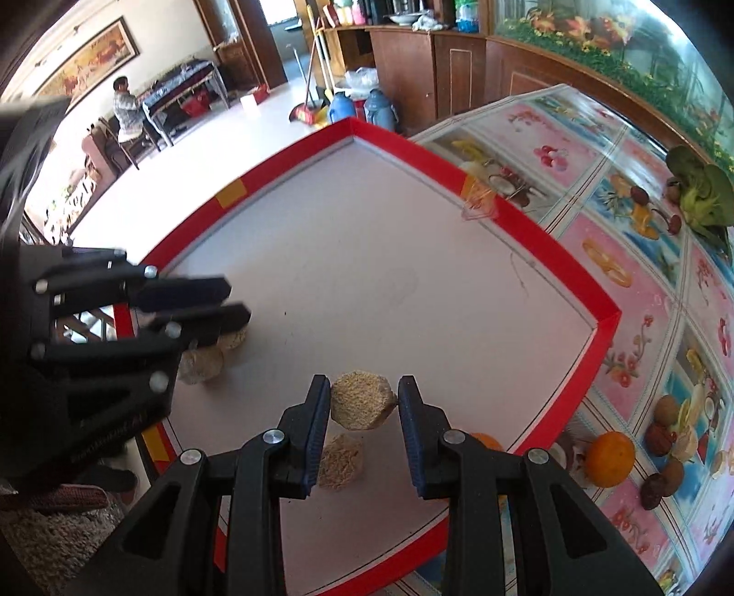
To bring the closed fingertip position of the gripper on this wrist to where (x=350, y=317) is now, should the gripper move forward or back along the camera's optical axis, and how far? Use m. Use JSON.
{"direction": "forward", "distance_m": 0.030}

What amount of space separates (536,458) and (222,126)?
3197 mm

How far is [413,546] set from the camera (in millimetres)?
97

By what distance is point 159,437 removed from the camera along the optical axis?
0.414ft

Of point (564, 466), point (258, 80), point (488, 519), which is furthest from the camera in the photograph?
point (258, 80)

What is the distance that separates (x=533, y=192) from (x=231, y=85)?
4.289 m

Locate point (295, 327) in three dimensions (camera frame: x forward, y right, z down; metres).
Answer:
(0.160, -0.039, 0.010)

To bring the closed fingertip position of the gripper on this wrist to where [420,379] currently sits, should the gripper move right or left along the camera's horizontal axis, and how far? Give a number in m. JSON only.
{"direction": "right", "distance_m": 0.028}

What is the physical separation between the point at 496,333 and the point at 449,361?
3.2 cm

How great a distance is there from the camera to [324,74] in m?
1.423

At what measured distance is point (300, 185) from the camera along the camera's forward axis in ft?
0.686

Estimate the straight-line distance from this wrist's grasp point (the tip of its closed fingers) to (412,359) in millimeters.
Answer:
31

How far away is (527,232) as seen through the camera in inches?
5.92

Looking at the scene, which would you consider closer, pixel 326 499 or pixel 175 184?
pixel 326 499

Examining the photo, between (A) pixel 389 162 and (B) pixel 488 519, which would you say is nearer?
(B) pixel 488 519

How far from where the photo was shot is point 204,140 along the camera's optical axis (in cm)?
207.1

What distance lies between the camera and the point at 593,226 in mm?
173

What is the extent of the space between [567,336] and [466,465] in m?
0.123

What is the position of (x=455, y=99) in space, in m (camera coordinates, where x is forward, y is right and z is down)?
(1.039, 0.444, -1.021)

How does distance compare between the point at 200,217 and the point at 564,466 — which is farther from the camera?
the point at 200,217

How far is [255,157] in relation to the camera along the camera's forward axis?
1.651 m

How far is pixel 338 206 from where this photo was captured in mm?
194

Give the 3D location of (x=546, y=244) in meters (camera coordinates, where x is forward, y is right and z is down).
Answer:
(0.143, 0.110, -0.040)

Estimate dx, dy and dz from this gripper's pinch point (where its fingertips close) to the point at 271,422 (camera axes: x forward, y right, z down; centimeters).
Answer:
(0.9, -5.1, 2.4)

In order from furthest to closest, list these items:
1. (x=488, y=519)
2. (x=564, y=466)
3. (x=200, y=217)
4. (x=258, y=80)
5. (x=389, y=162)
(x=258, y=80), (x=389, y=162), (x=200, y=217), (x=564, y=466), (x=488, y=519)

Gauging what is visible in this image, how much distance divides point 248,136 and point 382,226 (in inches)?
93.09

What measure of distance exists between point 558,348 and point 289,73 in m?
3.855
